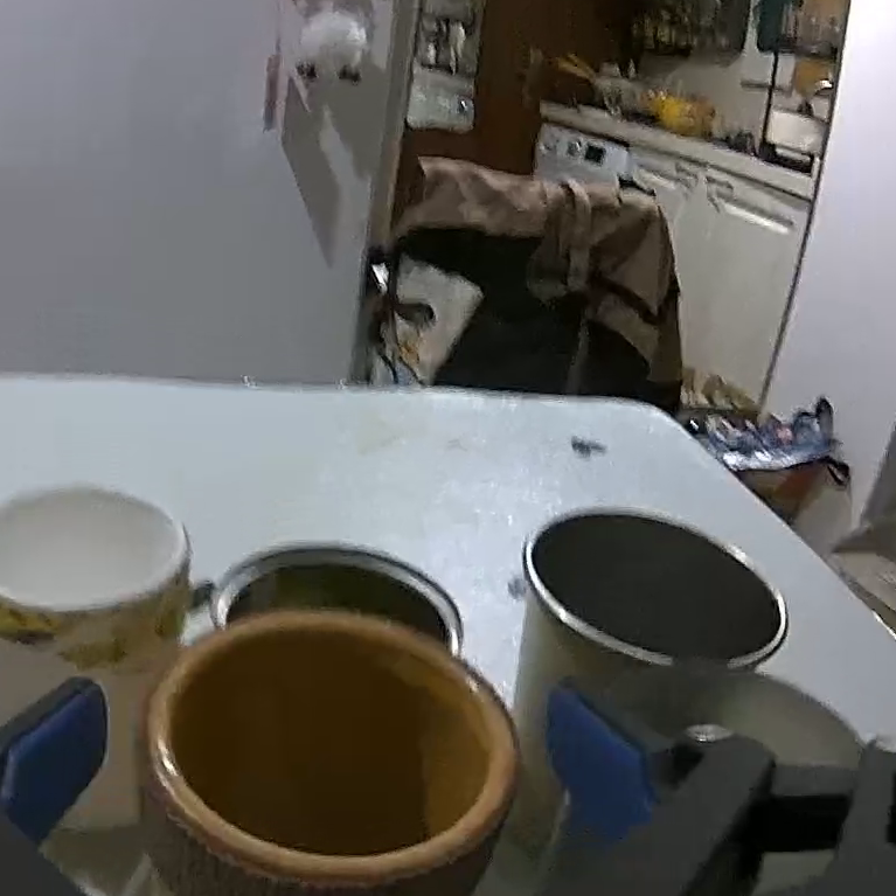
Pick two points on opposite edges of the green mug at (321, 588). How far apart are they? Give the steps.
Actual size: about 7.2 cm
Edges: (221, 577), (457, 605)
Size in the image = sqrt((457 - 221)^2 + (605 - 577)^2) = 238 px
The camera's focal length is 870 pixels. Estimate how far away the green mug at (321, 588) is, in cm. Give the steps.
Distance from the camera = focal length * actual size / size in the image = 870 * 7.2 / 238 = 26.3 cm
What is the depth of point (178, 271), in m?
1.154
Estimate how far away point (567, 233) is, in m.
1.167
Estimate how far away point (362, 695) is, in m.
0.185
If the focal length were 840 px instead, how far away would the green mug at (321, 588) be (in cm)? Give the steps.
Distance from the camera = focal length * actual size / size in the image = 840 * 7.2 / 238 = 25.4 cm
